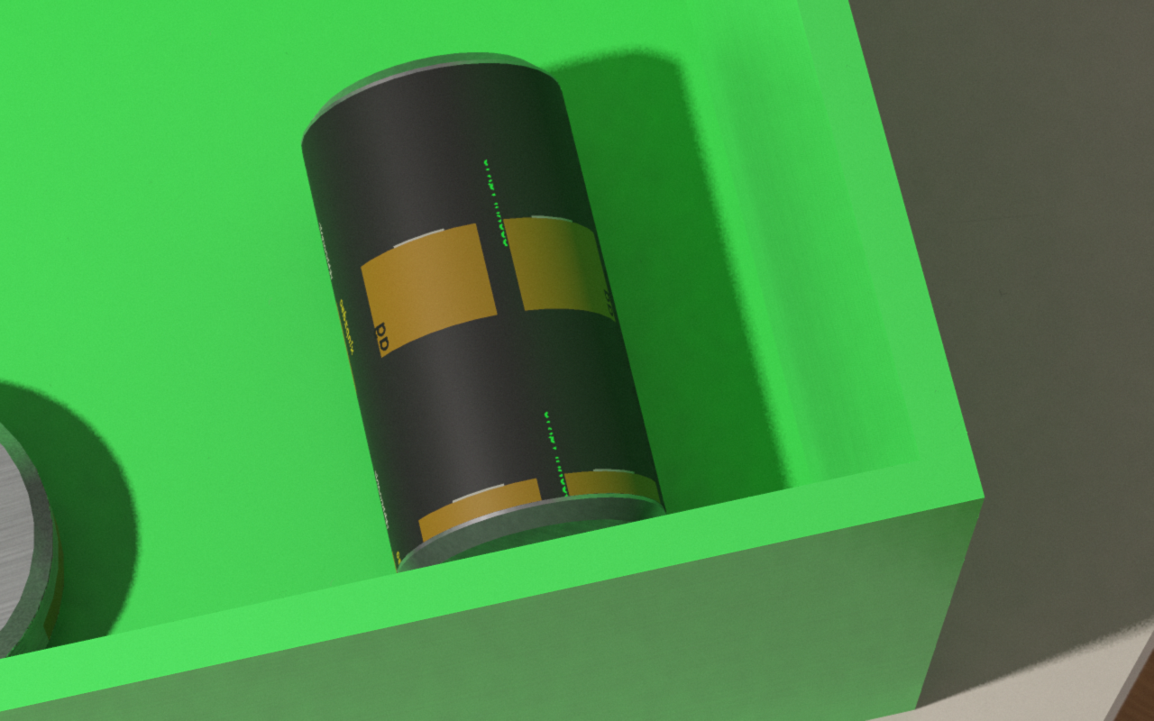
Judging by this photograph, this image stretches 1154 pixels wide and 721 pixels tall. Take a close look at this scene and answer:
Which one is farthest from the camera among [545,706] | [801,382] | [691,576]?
[801,382]

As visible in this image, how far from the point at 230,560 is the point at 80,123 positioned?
124 mm

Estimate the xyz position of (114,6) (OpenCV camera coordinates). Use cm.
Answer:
(-12.0, -9.1, 110.2)

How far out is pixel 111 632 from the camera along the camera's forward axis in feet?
3.430

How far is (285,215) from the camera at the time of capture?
42.63 inches

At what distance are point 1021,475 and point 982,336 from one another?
0.124 feet

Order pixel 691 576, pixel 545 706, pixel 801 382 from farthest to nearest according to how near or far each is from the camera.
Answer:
pixel 801 382
pixel 545 706
pixel 691 576

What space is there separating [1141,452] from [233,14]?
0.848 feet

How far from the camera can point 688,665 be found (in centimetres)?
95.6

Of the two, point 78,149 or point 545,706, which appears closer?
point 545,706

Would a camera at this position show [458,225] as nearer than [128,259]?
Yes

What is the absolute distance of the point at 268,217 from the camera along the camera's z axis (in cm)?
108.3

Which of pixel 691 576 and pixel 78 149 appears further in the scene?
pixel 78 149

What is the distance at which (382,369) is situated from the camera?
1.013 metres

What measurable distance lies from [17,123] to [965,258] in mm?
244

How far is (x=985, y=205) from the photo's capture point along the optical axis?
108.9 cm

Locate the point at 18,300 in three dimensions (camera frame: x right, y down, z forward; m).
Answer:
(-0.141, -0.015, 1.074)

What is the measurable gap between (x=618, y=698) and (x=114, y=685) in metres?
0.145

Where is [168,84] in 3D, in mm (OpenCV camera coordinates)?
(-105, -71, 1095)

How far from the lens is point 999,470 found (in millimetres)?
1065

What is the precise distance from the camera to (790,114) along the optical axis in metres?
0.966

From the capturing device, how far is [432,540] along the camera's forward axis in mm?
996

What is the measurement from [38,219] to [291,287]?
0.067m
